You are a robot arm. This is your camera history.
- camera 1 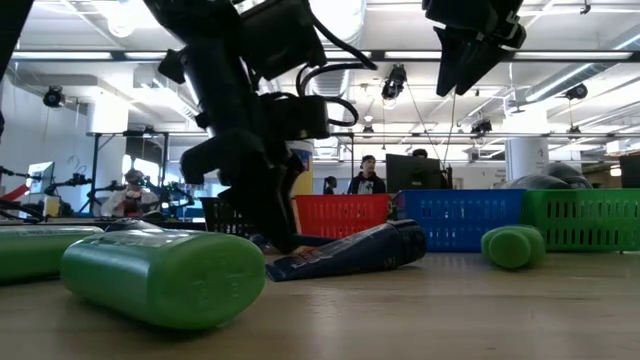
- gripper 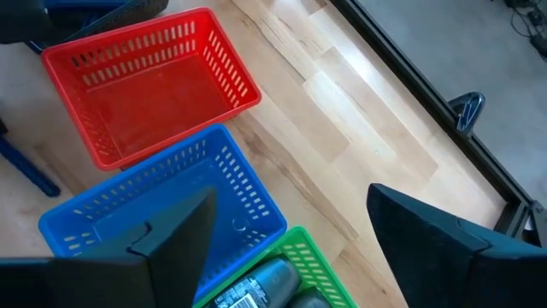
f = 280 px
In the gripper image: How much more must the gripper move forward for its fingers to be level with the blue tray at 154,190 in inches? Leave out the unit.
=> 5.7
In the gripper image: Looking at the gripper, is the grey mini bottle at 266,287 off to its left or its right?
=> left
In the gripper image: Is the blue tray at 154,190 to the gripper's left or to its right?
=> left
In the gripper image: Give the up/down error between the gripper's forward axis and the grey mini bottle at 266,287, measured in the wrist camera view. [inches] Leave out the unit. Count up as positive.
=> -4.4
